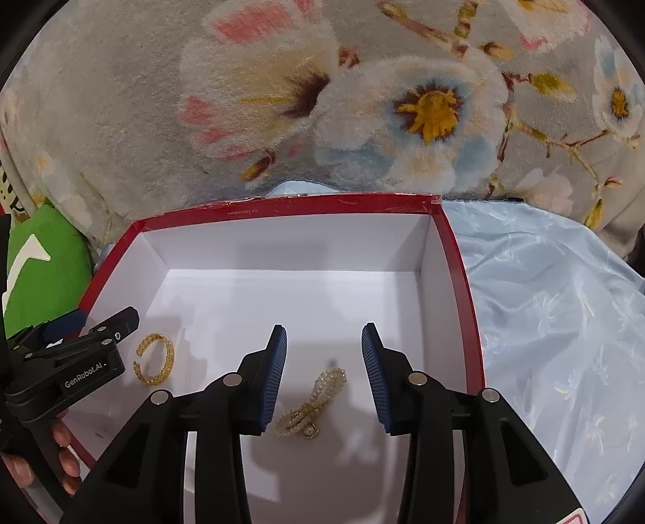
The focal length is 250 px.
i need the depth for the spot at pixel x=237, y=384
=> 6.7 cm
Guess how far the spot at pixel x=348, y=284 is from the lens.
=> 23.5 cm
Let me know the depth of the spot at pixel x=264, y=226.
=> 21.6 cm
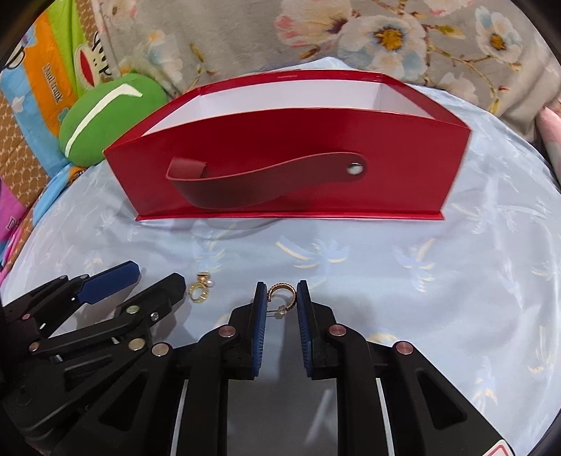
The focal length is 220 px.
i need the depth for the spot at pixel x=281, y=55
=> 41.4 cm
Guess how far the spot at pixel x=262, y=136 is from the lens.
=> 13.7 cm
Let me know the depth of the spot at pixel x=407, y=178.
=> 14.4 cm
